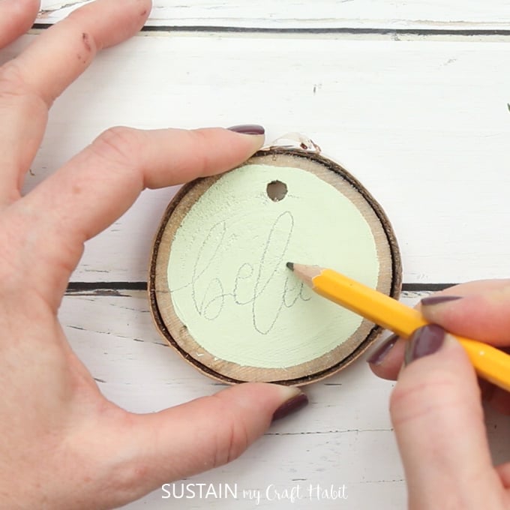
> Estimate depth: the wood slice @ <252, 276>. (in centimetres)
Around 24.9 cm.
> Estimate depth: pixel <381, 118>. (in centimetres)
Around 26.5 cm.
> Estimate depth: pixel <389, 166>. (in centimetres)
Around 26.4 cm.
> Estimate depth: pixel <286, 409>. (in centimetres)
Around 24.8 cm.
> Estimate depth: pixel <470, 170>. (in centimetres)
Around 26.5 cm.
